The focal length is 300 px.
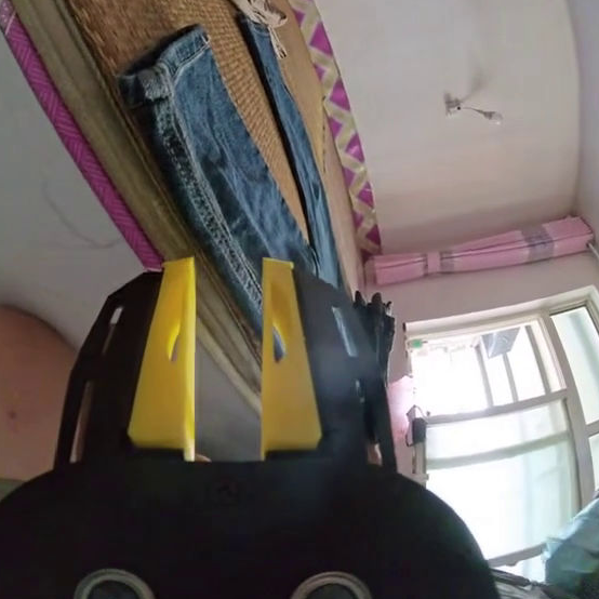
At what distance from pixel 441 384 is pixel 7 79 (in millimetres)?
3404

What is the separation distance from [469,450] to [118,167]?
3.211m

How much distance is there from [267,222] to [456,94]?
2.940 metres

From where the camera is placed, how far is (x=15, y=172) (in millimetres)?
247

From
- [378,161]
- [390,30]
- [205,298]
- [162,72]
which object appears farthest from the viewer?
[378,161]

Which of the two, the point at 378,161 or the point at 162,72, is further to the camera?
the point at 378,161

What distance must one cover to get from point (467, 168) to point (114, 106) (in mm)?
3480

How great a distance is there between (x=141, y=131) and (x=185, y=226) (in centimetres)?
12.5

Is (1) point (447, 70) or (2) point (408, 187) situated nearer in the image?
(1) point (447, 70)

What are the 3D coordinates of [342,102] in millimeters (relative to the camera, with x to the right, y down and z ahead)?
(474, -1789, 2472)

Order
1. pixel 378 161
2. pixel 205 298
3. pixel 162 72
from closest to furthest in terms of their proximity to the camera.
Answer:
pixel 162 72 < pixel 205 298 < pixel 378 161

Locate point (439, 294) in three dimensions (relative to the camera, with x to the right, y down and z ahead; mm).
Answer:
(1559, -21, 3275)

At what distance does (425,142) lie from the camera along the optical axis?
2704 millimetres

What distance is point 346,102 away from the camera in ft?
8.096

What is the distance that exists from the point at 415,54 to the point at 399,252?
2.244m

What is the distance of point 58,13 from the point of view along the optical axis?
0.474 feet

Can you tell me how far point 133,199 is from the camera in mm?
292

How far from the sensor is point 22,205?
0.936 feet

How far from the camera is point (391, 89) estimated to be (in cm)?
234.5

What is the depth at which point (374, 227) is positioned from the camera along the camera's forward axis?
3513 mm

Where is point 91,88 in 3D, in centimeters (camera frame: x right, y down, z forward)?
(-20.2, -21.2, 20.8)

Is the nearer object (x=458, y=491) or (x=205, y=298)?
(x=205, y=298)

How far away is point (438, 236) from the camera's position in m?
3.508
